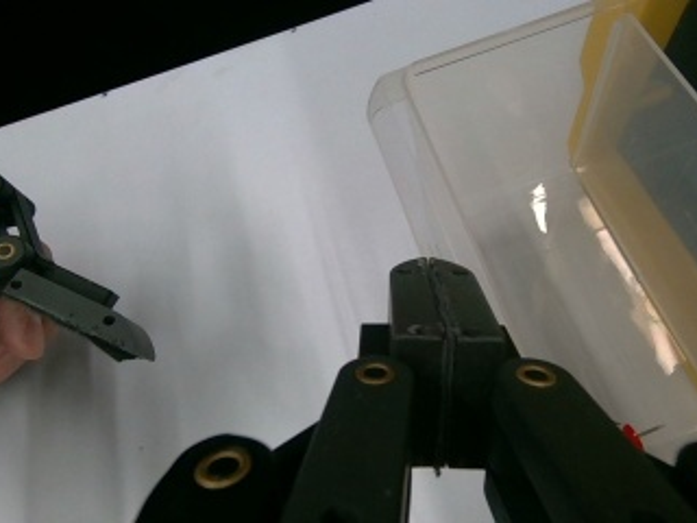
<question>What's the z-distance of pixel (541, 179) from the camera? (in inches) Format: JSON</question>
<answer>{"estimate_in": 8.9}</answer>
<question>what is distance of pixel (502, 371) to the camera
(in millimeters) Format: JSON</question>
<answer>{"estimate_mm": 67}</answer>
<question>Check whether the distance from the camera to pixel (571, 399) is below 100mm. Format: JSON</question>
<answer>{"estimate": true}</answer>
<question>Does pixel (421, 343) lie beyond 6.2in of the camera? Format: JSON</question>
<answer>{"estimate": false}</answer>
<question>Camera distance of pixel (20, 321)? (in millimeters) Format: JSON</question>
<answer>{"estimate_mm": 160}</answer>
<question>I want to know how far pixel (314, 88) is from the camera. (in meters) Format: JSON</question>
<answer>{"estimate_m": 0.285}</answer>
